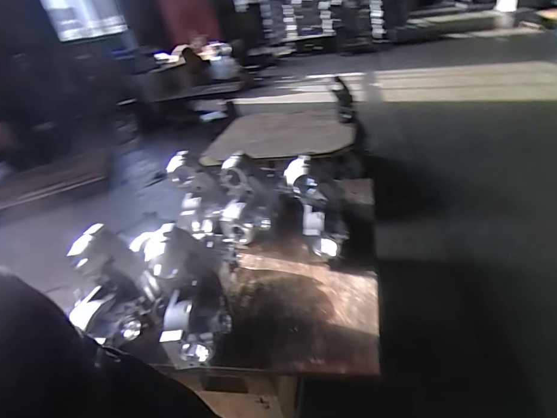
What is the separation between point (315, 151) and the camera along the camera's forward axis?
2.018 metres

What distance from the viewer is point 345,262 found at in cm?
137.2

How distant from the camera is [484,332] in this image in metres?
1.346

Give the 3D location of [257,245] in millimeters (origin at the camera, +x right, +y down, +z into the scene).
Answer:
(-84, 148, 1385)

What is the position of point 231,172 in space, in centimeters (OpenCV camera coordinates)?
(-19.3, -15.2, 142.7)

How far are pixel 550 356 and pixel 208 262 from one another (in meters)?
1.354

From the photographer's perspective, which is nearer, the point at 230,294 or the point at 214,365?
the point at 214,365

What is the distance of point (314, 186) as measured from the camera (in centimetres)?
126.5

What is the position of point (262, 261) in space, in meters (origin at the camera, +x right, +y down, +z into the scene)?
(-0.059, 0.204, 1.319)

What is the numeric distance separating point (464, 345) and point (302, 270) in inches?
30.91

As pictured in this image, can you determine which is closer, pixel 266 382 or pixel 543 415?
pixel 266 382

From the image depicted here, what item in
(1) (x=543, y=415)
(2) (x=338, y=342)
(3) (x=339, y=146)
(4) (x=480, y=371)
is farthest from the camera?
(3) (x=339, y=146)

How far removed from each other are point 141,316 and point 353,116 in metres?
2.024

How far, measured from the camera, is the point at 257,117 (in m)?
2.864

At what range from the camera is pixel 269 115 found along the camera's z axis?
2874 millimetres

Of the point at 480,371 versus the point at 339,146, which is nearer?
the point at 480,371

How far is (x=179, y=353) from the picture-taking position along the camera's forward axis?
3.043 feet

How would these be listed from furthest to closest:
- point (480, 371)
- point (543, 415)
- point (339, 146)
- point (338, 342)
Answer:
point (339, 146)
point (480, 371)
point (543, 415)
point (338, 342)

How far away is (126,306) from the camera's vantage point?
3.513 feet

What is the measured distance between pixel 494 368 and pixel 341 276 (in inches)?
29.75

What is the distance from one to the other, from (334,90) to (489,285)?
1.698 metres

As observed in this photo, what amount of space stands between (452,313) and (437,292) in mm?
107

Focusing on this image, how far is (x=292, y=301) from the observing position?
1109 millimetres
